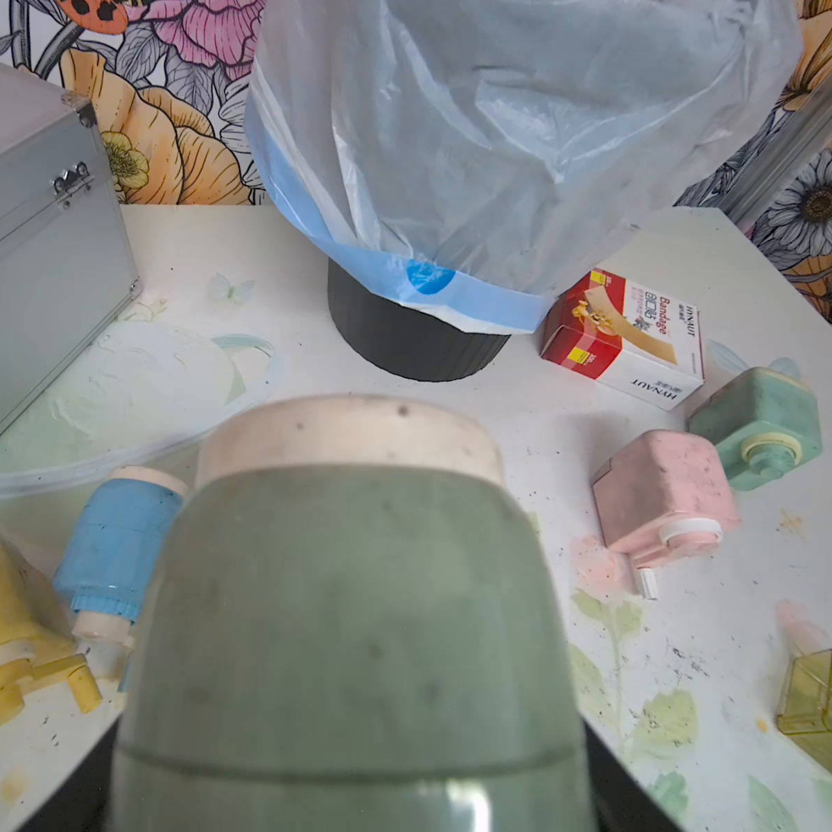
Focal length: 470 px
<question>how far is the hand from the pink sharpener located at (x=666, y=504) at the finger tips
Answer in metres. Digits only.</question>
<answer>0.30</answer>
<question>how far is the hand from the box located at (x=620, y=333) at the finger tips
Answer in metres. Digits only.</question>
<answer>0.44</answer>
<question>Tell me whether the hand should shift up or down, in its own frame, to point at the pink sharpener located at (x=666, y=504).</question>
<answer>down</answer>
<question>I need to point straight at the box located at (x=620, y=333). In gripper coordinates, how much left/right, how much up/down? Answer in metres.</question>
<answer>right: 0.25 / down: 0.06</answer>
